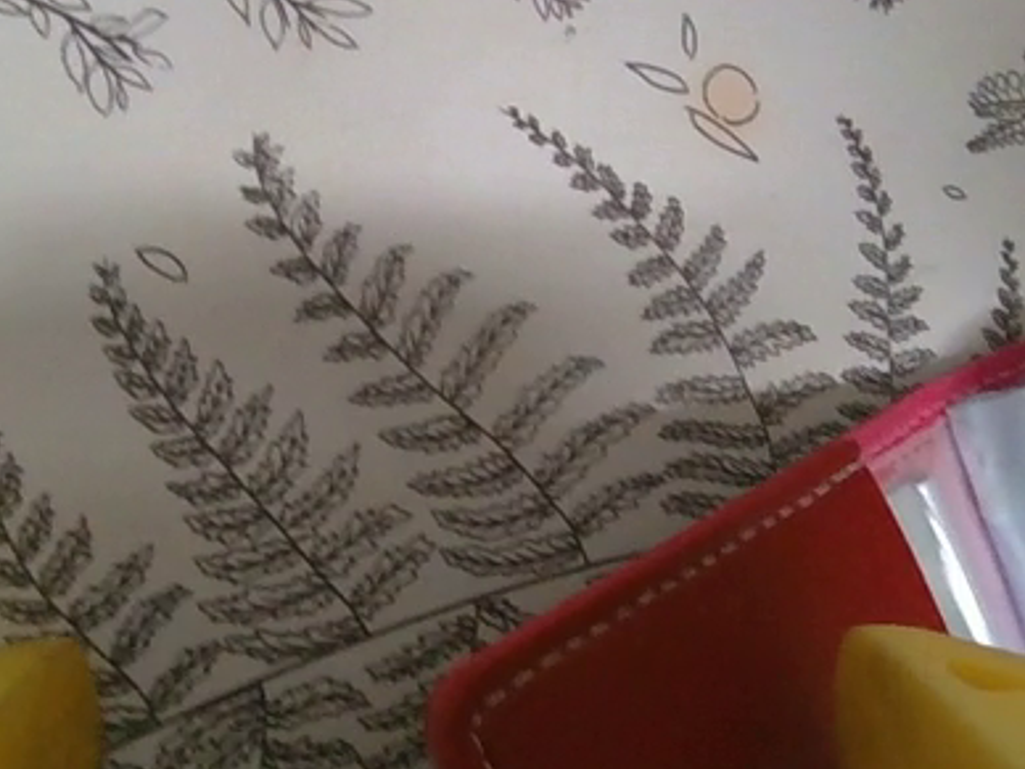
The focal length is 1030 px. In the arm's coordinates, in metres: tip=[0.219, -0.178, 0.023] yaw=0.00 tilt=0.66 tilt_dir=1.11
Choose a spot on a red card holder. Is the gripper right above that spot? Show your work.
Red card holder: pixel (635, 759)
Going straight down, the gripper lands at: (467, 677)
Error right in the picture ~ 0.012 m
Error up in the picture ~ -0.006 m
Picture right, in the arm's axes = (cos(yaw), sin(yaw)) = (cos(0.00), sin(0.00)) = (1.000, 0.000)
Picture up, in the arm's axes = (-sin(yaw), cos(yaw)) = (0.000, 1.000)
Move = error right * picture right + error up * picture up = 0.012 * (1.000, 0.000) + (-0.006) * (0.000, 1.000) = (0.012, -0.006) m
New position = tip + move = (0.219, -0.178) + (0.012, -0.006) = (0.231, -0.184) m
Length of the move = sqrt(0.012**2 + (-0.006)**2) = 0.013 m
Lined up (within 0.02 m)? 0.013 < 0.02, so yes
